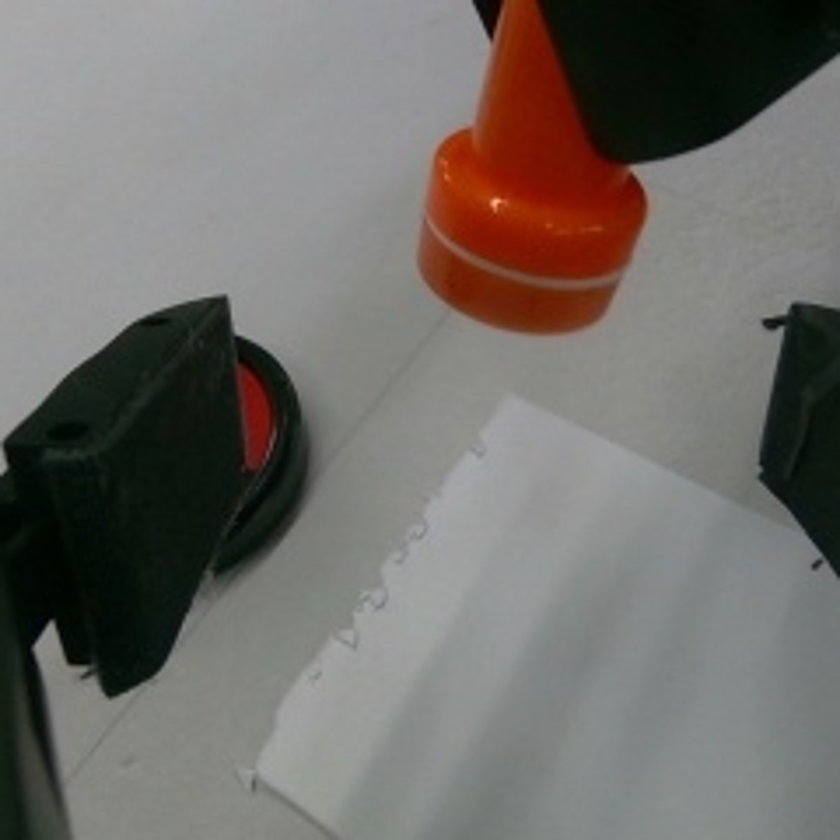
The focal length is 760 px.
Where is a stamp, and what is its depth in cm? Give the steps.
Pixel: (530, 194)
Edges: (453, 137), (642, 222)
Apparent span = sqrt((642 - 453)^2 + (222 - 137)^2) = 207 px
Real span ≈ 2.3 cm
Distance from the camera = focal length * real span / apparent span = 760 * 2.3 / 207 = 8.4 cm
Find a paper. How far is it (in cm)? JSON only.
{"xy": [624, 645], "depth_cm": 16.3}
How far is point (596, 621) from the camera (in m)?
0.166
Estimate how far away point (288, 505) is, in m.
0.182
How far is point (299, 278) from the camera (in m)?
0.227
